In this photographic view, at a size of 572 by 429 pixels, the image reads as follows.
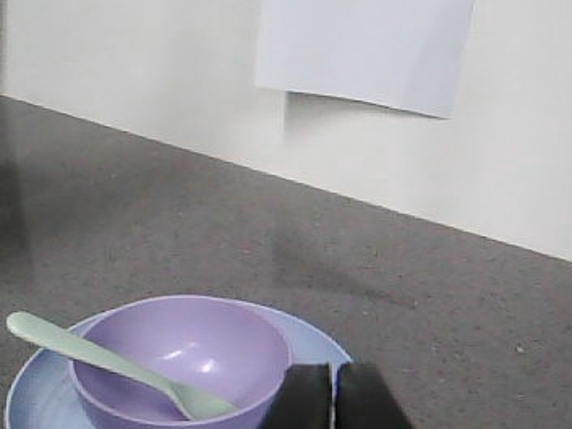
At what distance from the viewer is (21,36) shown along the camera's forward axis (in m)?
1.077

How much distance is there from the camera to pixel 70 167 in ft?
3.004

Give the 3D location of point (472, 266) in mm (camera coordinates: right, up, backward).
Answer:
(182, -51, -768)

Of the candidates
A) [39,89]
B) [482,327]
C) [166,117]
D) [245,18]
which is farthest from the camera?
[39,89]

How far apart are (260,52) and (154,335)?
37.2cm

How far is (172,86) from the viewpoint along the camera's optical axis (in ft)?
3.209

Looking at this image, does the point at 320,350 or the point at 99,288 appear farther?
the point at 99,288

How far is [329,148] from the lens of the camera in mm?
894

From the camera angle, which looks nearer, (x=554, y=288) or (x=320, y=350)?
(x=320, y=350)

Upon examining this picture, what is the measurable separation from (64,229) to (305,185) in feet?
0.916

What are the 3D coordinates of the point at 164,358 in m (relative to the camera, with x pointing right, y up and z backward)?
(-0.085, -0.102, -0.568)

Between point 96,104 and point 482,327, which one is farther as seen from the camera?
point 96,104

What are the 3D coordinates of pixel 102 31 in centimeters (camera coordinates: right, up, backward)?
(-22.3, 22.5, -100.5)

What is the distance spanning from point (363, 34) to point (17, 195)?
389 mm

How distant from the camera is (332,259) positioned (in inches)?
29.98

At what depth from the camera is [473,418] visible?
55.8 centimetres

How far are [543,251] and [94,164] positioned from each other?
0.507m

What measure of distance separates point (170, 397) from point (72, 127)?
60.9 cm

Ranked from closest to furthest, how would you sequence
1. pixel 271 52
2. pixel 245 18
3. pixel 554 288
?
pixel 554 288
pixel 271 52
pixel 245 18

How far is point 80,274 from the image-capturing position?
704 mm

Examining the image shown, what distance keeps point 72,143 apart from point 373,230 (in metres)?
0.398

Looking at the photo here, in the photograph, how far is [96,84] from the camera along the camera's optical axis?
1040 millimetres

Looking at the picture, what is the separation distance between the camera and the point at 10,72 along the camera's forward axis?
3.640 ft
